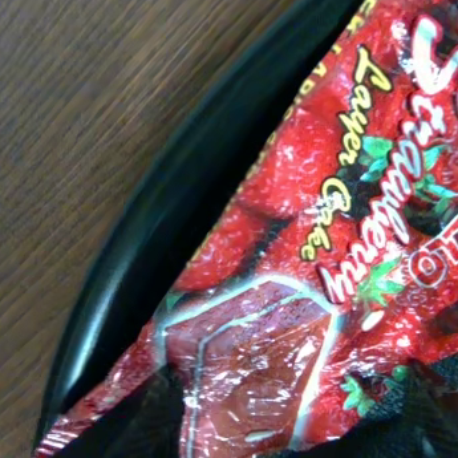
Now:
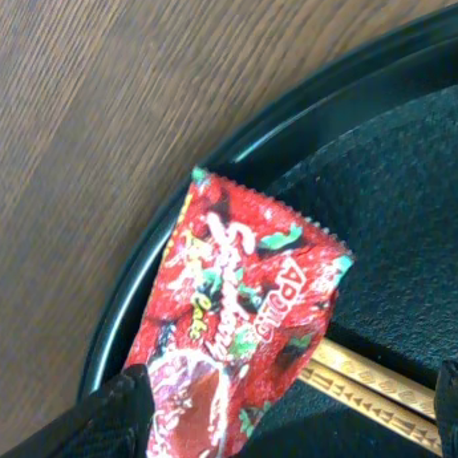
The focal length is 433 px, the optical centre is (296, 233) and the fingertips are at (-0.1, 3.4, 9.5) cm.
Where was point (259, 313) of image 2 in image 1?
[438, 236]
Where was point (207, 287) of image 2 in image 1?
[357, 171]
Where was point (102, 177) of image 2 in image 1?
out of view
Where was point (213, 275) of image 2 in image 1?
[378, 151]
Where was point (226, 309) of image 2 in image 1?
[374, 219]
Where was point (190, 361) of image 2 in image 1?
[286, 296]
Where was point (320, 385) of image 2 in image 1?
out of view
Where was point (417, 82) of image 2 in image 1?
out of view
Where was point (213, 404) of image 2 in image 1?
[302, 366]
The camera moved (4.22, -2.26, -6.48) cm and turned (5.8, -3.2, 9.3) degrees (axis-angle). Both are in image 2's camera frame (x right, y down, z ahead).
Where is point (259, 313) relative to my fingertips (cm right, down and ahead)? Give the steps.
Match in image 1: (438, 236)
Lens distortion: small
Without the rotation = (438, 236) rotated by (-5.8, 3.2, -9.3) degrees = (468, 255)
Disparity in x = 468 - 259 = 209 px
Pixels from centre = 468 - 296 = 172 px
Depth = (focal length * move right - pixels from centre * move ahead) / disparity = (433 * 4.22 - 172 * (-6.48)) / 209 = (1827.26 - (-1114.56)) / 209 = 2941.82 / 209 = 14.1 cm
Right of the camera = (x - centre x) * depth / focal length = (259 - 296) * 14.1 / 433 = -1.2 cm
Down from the camera = (y - centre y) * depth / focal length = (313 - 233) * 14.1 / 433 = 2.6 cm
From the fingertips = (right, down, depth) - fingertips = (-1.2, 2.6, 14.1) - (-0.1, 3.4, 9.5) = (-1.1, -0.8, 4.6) cm
Between the fingers? no
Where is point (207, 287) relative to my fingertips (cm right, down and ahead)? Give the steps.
Match in image 1: (357, 171)
Lens distortion: small
Without the rotation = (357, 171) rotated by (-5.8, 3.2, -9.3) degrees = (374, 204)
Disparity in x = 374 - 207 = 167 px
Pixels from centre = 374 - 296 = 78 px
Depth = (focal length * move right - pixels from centre * move ahead) / disparity = (433 * 4.22 - 78 * (-6.48)) / 167 = (1827.26 - (-505.44)) / 167 = 2332.7 / 167 = 14.0 cm
Right of the camera = (x - centre x) * depth / focal length = (207 - 296) * 14.0 / 433 = -2.9 cm
Down from the camera = (y - centre y) * depth / focal length = (287 - 233) * 14.0 / 433 = 1.7 cm
From the fingertips = (right, down, depth) - fingertips = (-2.9, 1.7, 14.0) - (-0.1, 3.4, 9.5) = (-2.8, -1.7, 4.5) cm
Between the fingers? no
